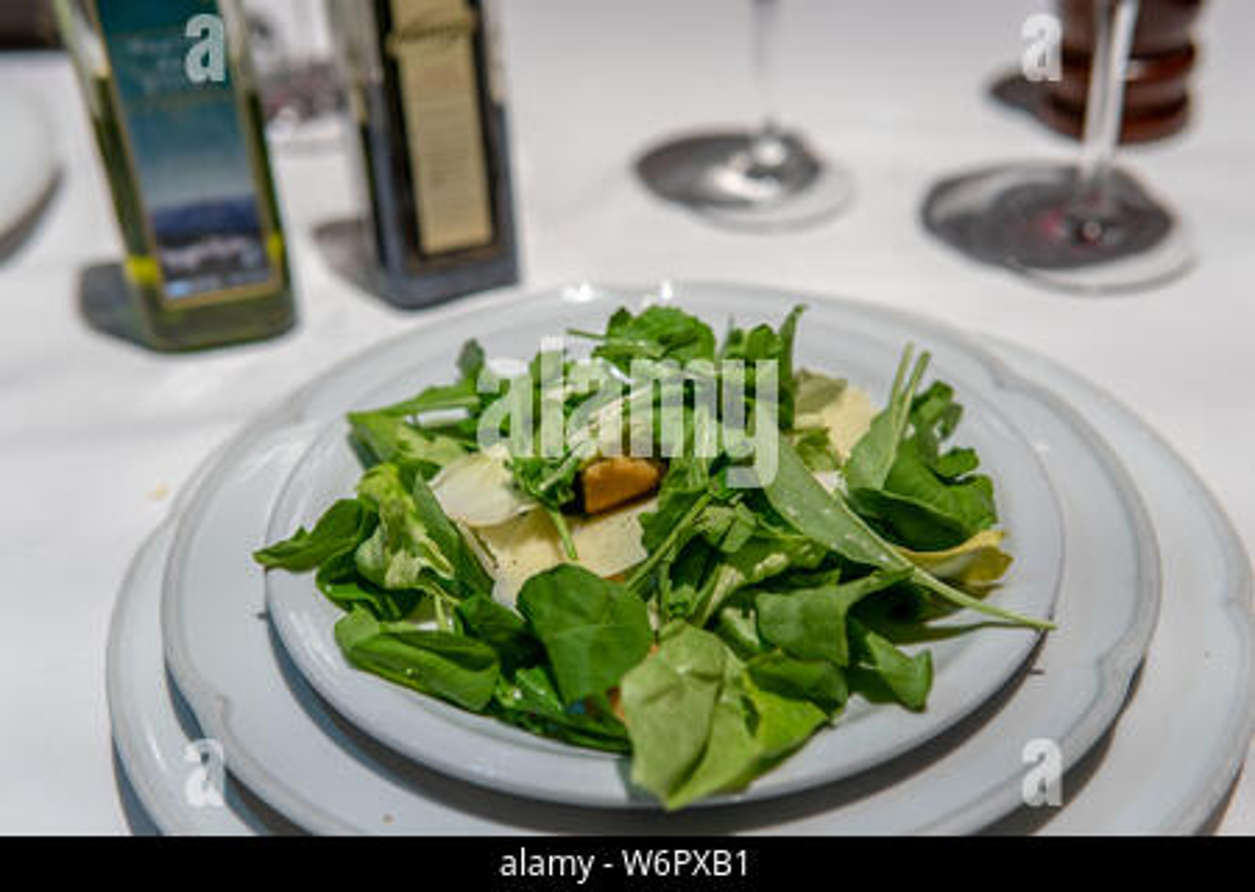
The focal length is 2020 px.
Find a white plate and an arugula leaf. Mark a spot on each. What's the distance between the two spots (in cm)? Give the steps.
White plate: at (439, 804), depth ≈ 51.2 cm
Arugula leaf: at (857, 533), depth ≈ 54.4 cm
Offset in the image plane ≈ 12.8 cm
Depth offset = 54.4 - 51.2 = 3.2 cm
Straight-line distance = √(offset in the image plane² + depth offset²) = √(12.8² + 3.2²) = 13.2 cm
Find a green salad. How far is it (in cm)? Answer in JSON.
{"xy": [662, 547], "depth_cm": 54.1}
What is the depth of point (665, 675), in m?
0.505
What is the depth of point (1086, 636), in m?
0.542
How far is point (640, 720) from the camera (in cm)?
49.7
